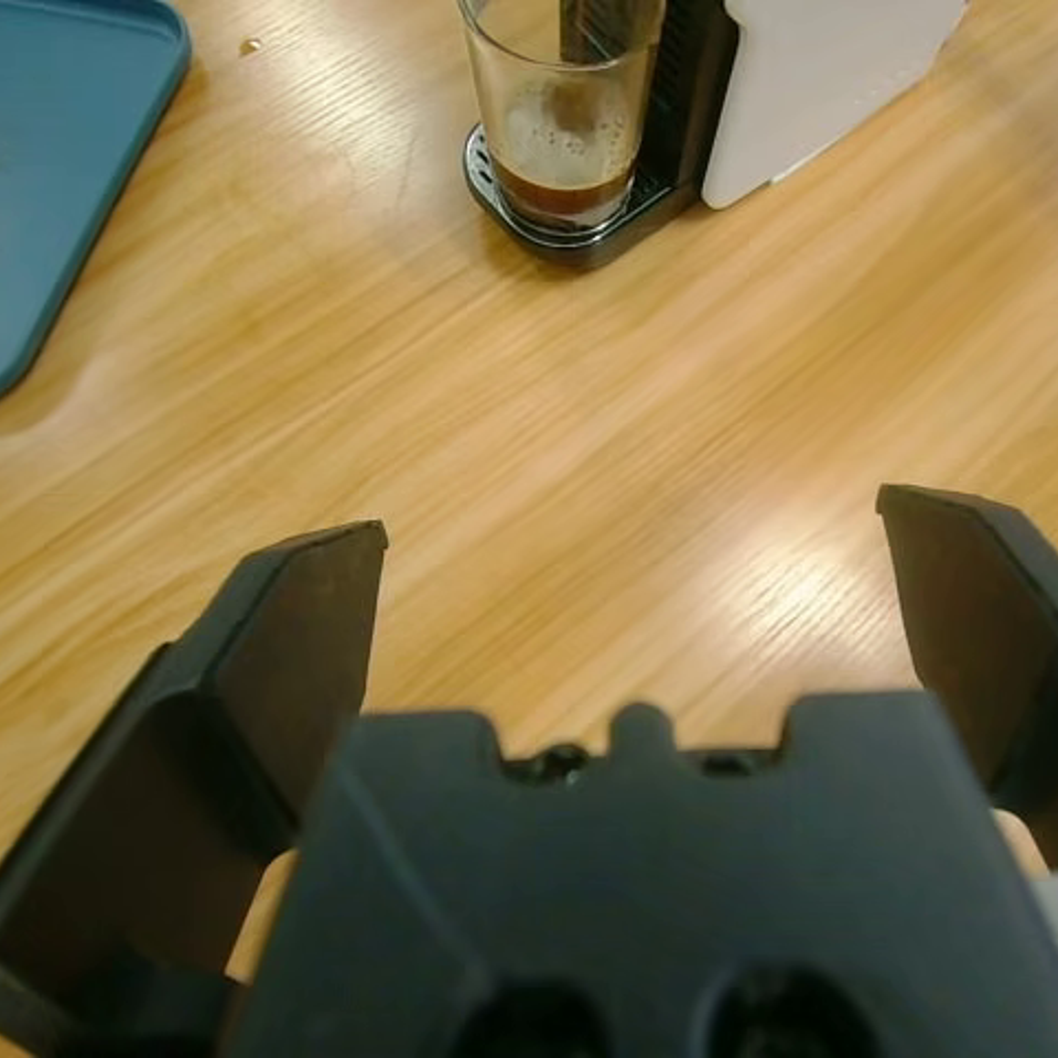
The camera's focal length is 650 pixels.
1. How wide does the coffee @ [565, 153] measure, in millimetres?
58 mm or so.
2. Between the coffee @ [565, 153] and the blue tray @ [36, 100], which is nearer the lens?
The closer one is the coffee.
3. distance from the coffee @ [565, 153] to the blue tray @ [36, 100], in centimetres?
I'd say 28.6 cm.
